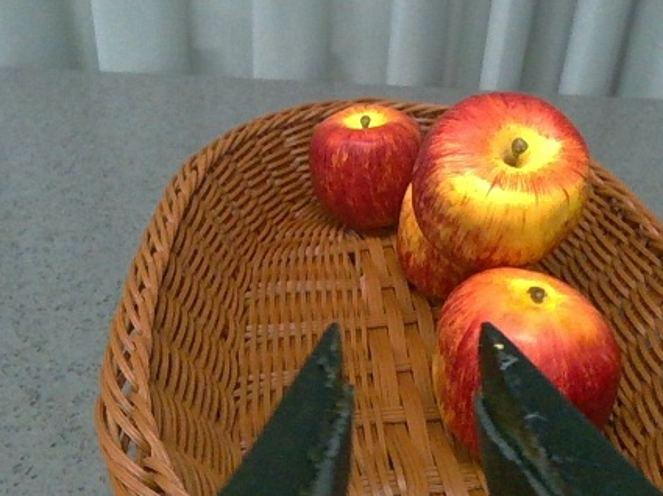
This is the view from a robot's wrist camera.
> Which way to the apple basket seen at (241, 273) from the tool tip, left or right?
left
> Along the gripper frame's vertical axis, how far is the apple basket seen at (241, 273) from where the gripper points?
down 0.130 m
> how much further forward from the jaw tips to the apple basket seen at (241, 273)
0.190 m
